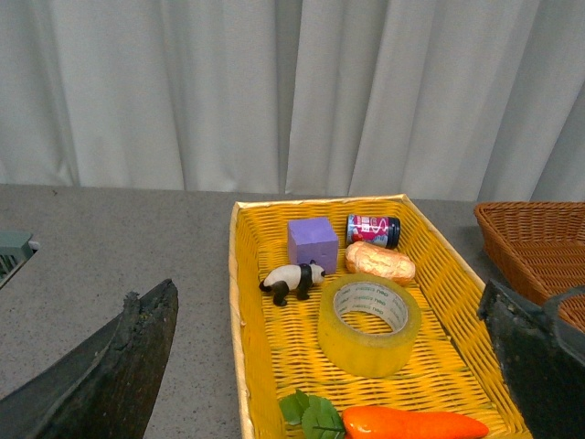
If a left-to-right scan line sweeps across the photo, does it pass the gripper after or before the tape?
before
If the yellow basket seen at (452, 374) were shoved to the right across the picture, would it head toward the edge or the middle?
the edge
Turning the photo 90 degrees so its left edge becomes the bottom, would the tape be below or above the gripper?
above
